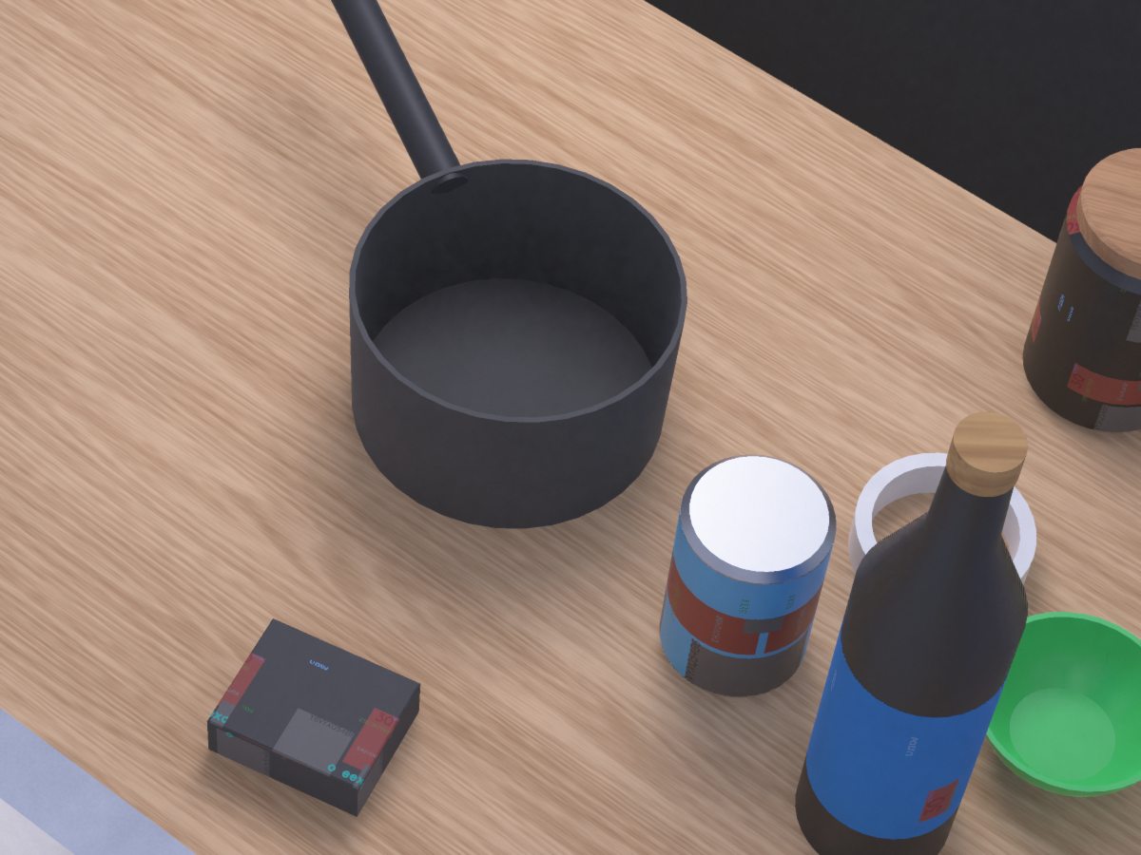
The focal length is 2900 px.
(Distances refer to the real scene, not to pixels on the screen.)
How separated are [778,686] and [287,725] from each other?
0.244 metres

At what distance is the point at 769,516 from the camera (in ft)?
4.474

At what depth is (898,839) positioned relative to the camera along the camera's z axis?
1347 mm

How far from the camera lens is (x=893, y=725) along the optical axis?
1.269 meters

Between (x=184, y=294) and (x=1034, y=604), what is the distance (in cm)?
47.8

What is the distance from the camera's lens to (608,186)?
149.8 cm

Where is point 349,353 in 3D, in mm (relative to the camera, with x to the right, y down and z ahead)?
(-117, -39, 1542)

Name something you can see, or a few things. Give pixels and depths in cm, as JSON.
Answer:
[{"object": "box", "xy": [314, 716], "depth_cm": 137.6}, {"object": "can", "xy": [745, 575], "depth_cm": 134.5}]

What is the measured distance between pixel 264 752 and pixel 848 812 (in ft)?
0.903

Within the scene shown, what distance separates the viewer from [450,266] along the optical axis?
155.6cm

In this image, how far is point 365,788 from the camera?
1.370 metres

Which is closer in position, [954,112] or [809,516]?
[809,516]

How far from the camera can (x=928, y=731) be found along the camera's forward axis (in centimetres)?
126.7

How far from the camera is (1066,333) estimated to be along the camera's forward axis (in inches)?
59.09

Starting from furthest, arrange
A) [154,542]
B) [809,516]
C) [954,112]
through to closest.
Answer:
[954,112] > [154,542] > [809,516]

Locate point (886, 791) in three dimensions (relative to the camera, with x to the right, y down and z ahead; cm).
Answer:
(14.3, 16.5, 131.2)

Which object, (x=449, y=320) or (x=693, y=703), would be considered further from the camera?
(x=449, y=320)

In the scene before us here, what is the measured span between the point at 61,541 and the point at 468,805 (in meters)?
0.252
